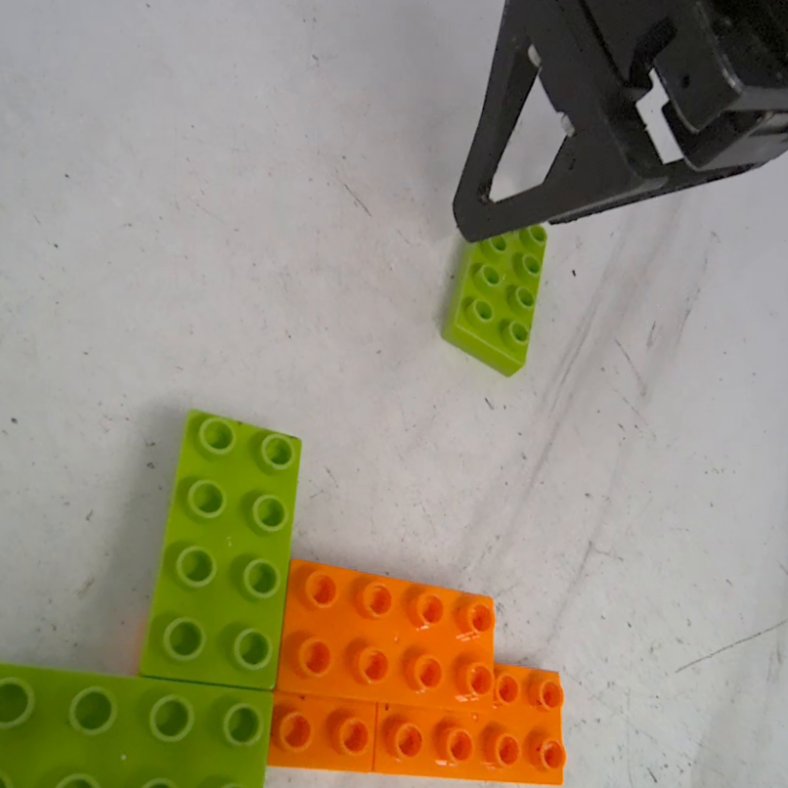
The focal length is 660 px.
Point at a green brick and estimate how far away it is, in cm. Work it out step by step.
Location: (218, 601)
Edges: (206, 682), (252, 426)
Span in the image = sqrt((252 - 206)**2 + (682 - 426)**2) = 260 px
Real span ~ 6.1 cm
Distance from the camera = focal length * real span / span in the image = 660 * 6.1 / 260 = 15.5 cm
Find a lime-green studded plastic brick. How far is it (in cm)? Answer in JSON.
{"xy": [88, 757], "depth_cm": 13.6}
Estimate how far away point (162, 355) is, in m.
0.188
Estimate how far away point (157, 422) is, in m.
0.182
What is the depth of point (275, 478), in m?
0.171
